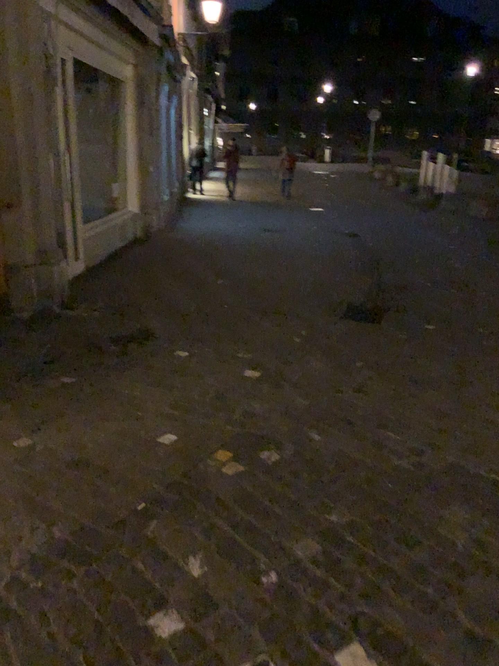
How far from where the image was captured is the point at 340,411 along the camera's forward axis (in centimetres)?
308

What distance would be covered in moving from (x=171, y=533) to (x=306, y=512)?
1.72 feet

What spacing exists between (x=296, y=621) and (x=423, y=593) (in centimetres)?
43

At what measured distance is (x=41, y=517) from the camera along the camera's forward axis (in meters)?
2.04

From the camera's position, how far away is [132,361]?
373cm

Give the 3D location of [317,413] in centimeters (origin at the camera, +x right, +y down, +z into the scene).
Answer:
(38, 48, 304)

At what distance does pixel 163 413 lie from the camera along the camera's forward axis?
297 cm

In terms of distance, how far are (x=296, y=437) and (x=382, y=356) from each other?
1511 mm

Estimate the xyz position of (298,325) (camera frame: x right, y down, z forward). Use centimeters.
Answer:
(44, 0, 480)

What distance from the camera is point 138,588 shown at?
1.71 meters

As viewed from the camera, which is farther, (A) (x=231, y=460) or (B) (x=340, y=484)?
(A) (x=231, y=460)

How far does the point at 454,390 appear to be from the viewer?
341cm

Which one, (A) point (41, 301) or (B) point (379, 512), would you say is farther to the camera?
(A) point (41, 301)

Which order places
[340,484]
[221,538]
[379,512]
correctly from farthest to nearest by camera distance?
[340,484]
[379,512]
[221,538]

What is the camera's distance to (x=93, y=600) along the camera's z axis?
5.41 feet

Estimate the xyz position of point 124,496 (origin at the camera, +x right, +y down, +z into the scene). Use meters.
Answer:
(-0.49, 0.68, 2.19)

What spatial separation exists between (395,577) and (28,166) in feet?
13.6

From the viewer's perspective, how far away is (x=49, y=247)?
4.89 meters

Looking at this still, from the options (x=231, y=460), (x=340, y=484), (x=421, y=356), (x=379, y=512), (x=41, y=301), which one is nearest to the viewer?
(x=379, y=512)

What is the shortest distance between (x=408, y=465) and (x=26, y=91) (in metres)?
4.05

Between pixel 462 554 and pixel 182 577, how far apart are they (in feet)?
3.21

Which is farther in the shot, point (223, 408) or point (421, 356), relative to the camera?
point (421, 356)

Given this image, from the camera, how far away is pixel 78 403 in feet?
9.98
